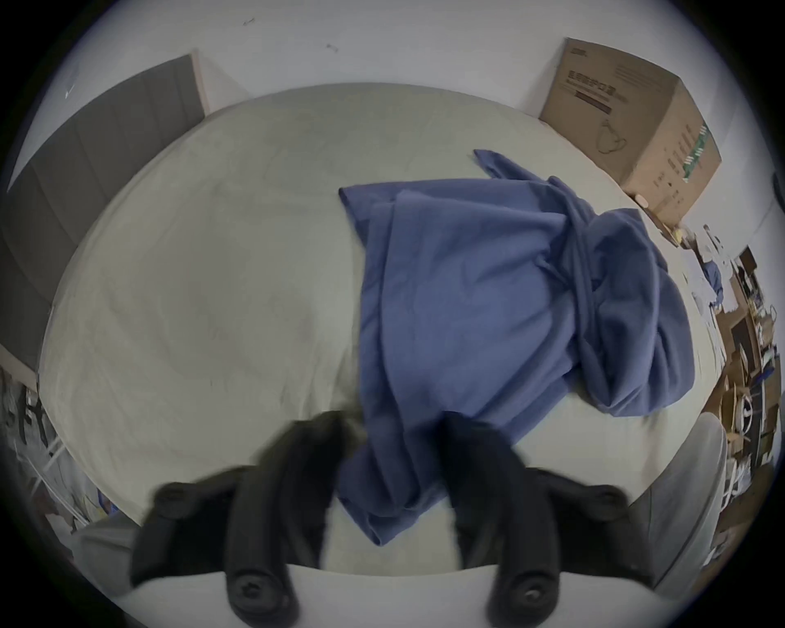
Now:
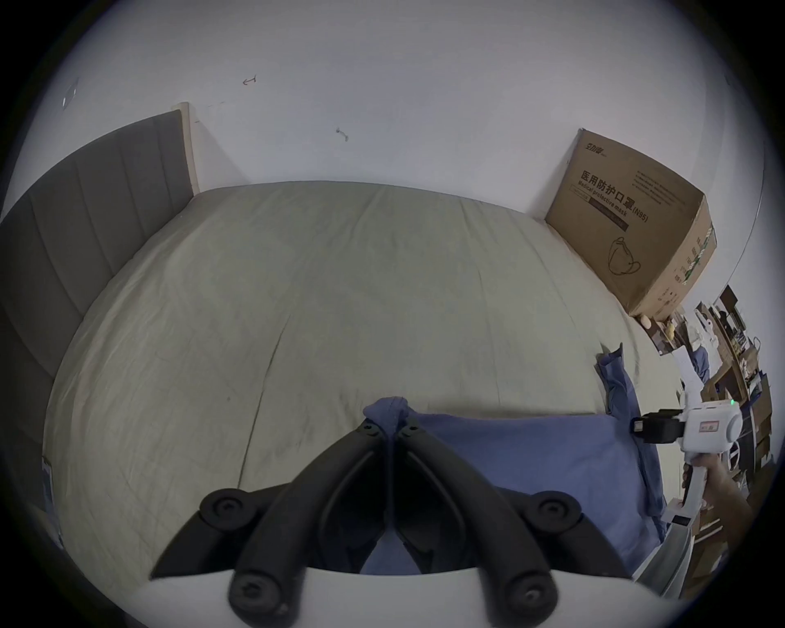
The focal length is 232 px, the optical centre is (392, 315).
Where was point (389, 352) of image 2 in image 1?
[334, 125]
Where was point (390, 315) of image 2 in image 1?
[343, 116]
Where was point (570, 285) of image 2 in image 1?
[544, 139]
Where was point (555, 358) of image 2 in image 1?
[502, 147]
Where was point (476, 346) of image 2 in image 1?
[412, 126]
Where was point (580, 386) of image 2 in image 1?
[532, 168]
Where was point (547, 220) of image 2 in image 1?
[541, 118]
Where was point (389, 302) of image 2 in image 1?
[346, 113]
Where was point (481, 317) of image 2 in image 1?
[425, 119]
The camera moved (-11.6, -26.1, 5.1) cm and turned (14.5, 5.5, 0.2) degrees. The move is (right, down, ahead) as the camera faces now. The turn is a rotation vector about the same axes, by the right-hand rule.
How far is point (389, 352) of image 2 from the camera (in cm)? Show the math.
In image 1: (334, 125)
Lens distortion: too large to triangulate
Depth ≈ 27.7 cm
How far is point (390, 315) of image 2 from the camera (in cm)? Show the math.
In image 1: (343, 116)
Lens distortion: too large to triangulate
Depth ≈ 31.8 cm
